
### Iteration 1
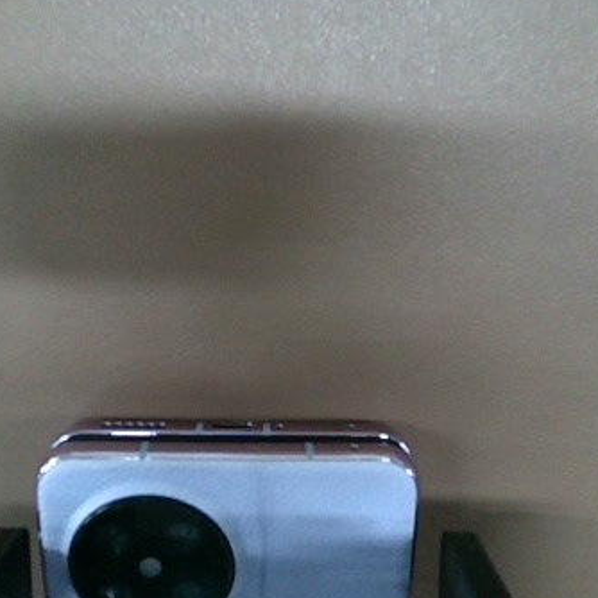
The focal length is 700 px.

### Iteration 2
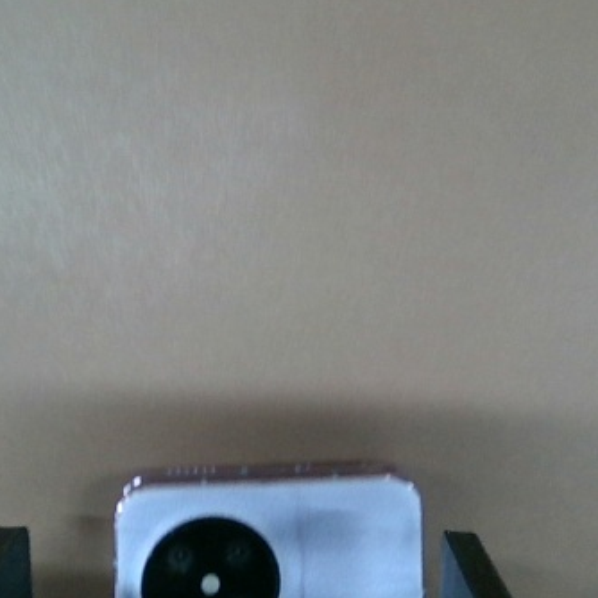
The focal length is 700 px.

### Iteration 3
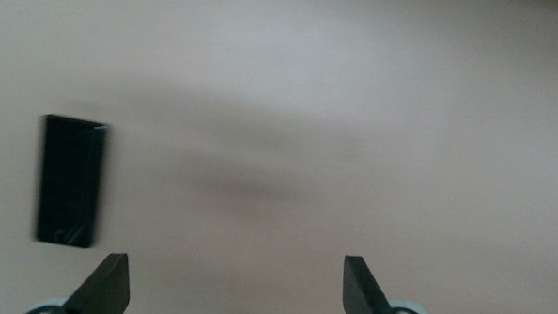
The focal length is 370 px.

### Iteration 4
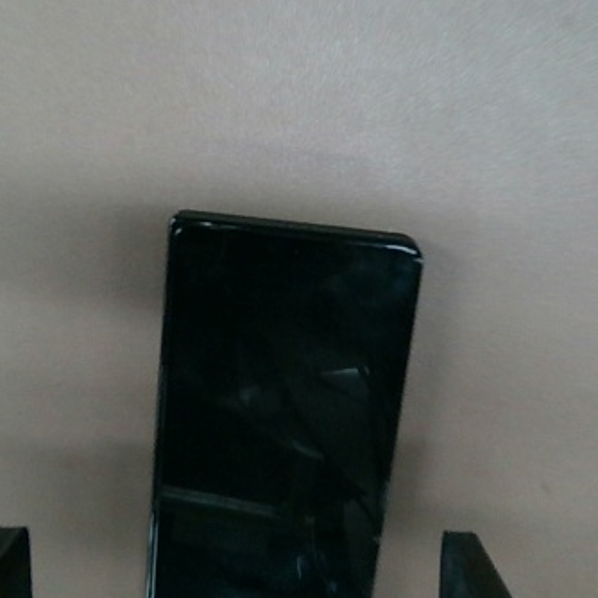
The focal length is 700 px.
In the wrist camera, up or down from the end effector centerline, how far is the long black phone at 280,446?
12 millimetres up

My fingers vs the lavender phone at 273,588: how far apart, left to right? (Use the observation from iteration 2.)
9 millimetres right

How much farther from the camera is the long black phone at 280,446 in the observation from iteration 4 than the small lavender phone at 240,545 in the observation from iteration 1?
66 millimetres

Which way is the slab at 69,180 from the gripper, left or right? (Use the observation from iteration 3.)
left

